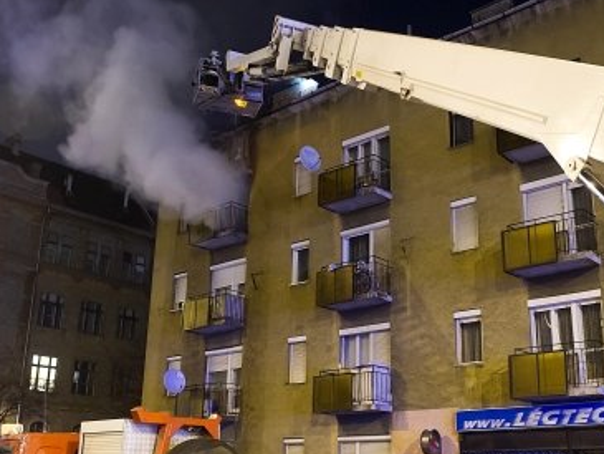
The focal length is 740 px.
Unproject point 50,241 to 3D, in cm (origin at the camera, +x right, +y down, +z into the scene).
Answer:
(-1532, 91, 4773)

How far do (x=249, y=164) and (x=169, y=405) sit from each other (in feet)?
30.9

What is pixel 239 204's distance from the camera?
1096 inches

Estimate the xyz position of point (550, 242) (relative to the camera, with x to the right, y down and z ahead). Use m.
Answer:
(6.23, 0.39, 18.17)

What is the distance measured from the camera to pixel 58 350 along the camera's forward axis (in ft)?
149

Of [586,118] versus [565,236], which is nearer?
[586,118]

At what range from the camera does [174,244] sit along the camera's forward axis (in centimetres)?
3044

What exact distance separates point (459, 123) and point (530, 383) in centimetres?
841

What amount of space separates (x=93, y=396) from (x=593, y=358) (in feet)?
114

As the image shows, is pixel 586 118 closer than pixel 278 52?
Yes

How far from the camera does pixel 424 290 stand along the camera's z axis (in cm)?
2143

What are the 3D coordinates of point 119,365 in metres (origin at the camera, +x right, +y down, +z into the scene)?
(-11.28, 8.67, 47.74)

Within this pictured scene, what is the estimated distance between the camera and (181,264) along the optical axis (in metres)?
29.9

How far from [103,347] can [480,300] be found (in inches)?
1283

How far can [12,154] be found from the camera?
50947 mm

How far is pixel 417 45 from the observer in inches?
329

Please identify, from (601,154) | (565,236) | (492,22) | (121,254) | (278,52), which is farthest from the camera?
(121,254)

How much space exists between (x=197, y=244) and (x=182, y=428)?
19088mm

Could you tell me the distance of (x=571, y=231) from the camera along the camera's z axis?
18474 mm

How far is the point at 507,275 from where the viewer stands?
19.7 m

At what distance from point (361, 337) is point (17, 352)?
28.5 metres

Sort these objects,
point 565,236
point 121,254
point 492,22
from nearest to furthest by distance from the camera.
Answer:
point 565,236 < point 492,22 < point 121,254
